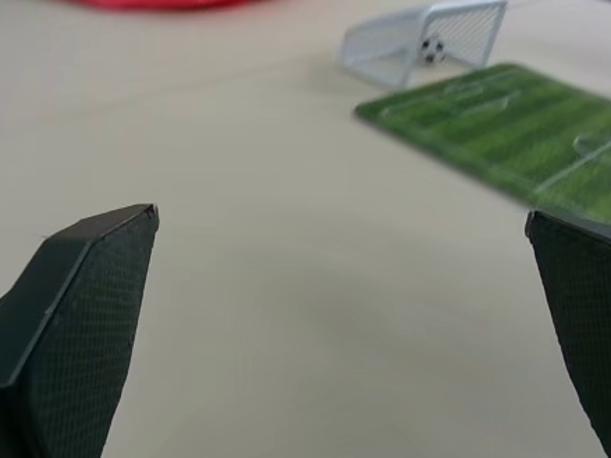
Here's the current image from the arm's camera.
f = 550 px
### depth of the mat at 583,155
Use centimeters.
I'd estimate 31 centimeters.

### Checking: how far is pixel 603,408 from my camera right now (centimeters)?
I'd estimate 8 centimeters.

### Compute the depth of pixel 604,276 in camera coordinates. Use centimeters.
Depth: 8 centimeters.

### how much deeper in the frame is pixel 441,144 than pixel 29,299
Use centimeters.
24 centimeters, approximately.

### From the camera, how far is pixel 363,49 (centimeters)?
About 39 centimeters.

